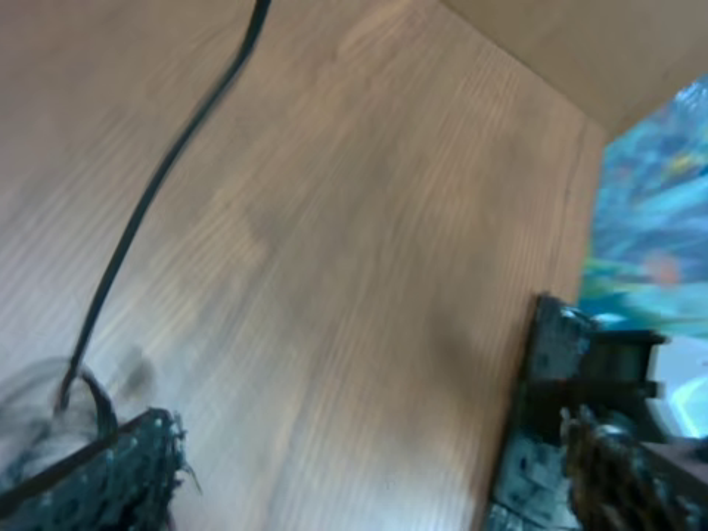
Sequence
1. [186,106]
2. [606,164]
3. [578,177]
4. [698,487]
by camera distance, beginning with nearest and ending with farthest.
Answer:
[698,487] < [186,106] < [578,177] < [606,164]

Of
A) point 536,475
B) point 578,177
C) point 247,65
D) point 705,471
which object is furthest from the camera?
point 705,471

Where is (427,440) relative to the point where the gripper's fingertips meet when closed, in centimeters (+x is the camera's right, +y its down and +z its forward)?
(6.5, 13.1, 35.4)

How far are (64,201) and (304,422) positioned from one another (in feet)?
0.908

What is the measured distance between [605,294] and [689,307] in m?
0.176

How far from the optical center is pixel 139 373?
1.256 feet

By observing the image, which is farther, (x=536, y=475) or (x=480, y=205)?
(x=480, y=205)

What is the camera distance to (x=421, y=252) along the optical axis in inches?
21.06

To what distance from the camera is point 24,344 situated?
36.3cm

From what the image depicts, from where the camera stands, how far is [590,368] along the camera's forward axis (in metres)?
0.370

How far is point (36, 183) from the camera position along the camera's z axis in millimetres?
412

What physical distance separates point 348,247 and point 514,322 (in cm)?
21.3

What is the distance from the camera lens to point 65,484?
0.066 m

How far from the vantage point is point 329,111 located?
1.866 ft

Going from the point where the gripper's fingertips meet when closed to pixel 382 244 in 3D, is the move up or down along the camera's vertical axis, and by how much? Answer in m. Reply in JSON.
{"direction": "up", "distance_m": 0.057}

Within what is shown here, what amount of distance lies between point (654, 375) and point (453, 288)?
0.765ft

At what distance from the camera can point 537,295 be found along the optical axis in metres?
0.576

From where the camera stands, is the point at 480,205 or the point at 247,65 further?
the point at 480,205

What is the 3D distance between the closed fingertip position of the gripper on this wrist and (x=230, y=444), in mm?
328

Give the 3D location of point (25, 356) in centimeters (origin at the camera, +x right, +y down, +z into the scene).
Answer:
(-23.9, 6.6, 36.0)

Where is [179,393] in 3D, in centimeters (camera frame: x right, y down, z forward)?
(-13.8, 10.1, 38.8)

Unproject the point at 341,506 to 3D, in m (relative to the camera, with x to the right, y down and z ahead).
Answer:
(-0.010, 0.200, 0.397)

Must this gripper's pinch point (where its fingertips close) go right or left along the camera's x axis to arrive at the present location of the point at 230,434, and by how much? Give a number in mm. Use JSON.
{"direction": "left", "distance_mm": 103}

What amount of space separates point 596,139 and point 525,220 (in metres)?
0.270

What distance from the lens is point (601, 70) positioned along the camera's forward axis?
2.385 ft

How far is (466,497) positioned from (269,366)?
0.221 m

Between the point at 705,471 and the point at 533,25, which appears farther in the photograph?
the point at 705,471
